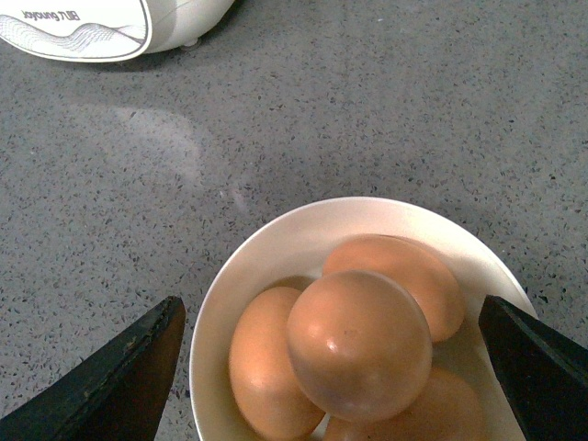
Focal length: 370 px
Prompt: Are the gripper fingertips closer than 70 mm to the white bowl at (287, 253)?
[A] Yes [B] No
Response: [A]

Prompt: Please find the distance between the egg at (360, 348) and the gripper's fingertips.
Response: 17 mm

